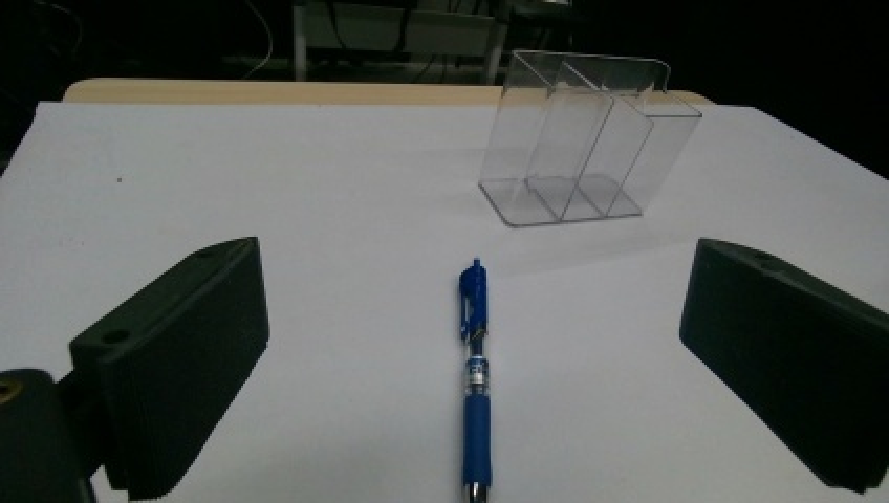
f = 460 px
Does the organiser at pixel x=594, y=126 have a width larger than 5 centimetres? Return JSON.
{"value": true}
How far should the blue pen at pixel x=472, y=277 move left/right, up/down and forward/back, in the camera's frame, to reach where the organiser at pixel x=594, y=126 is? In centimeters, please. Positive means right and down and forward. Return JSON.
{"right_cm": 7.8, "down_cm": -9.2, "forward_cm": 2.7}
